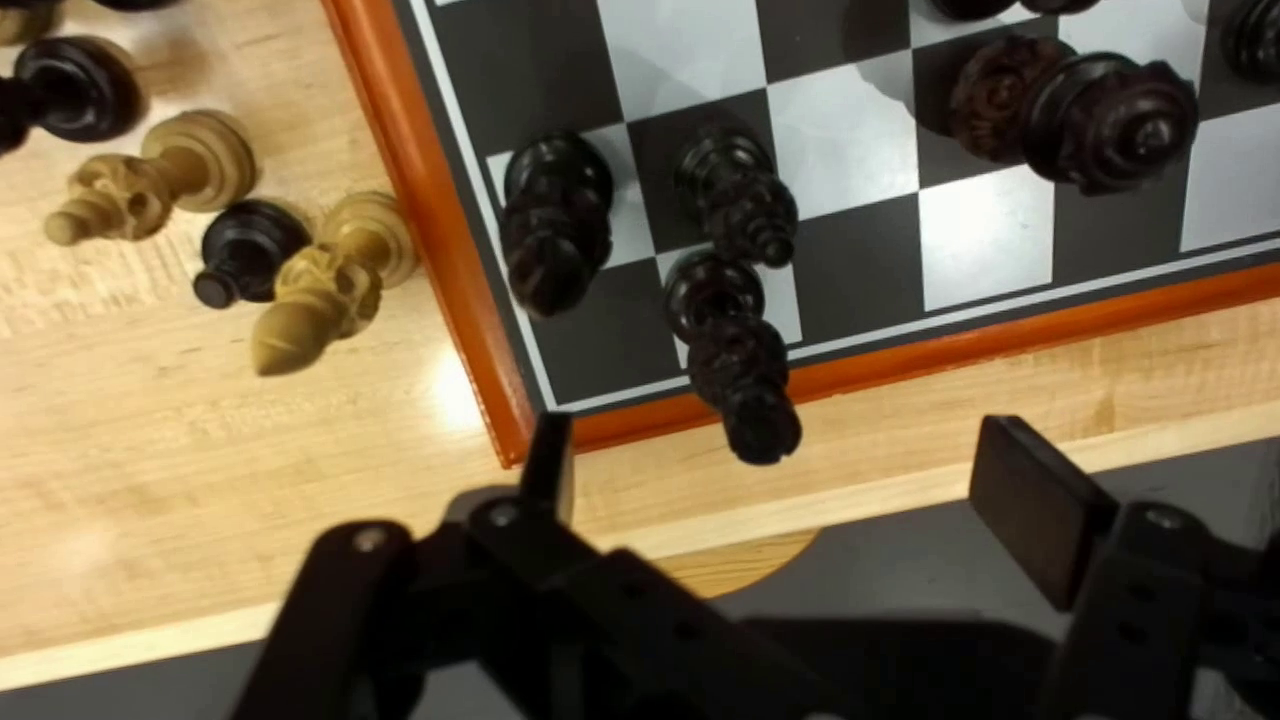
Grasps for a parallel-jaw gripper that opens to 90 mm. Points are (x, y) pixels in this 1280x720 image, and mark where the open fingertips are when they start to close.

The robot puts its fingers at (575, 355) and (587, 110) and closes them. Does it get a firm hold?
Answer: Yes

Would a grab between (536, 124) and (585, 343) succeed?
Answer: Yes

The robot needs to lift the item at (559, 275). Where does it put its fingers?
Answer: [[444, 138], [658, 324]]

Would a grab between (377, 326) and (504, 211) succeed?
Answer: No

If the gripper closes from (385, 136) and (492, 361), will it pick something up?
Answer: No

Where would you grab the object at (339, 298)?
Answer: [[231, 229], [398, 367]]

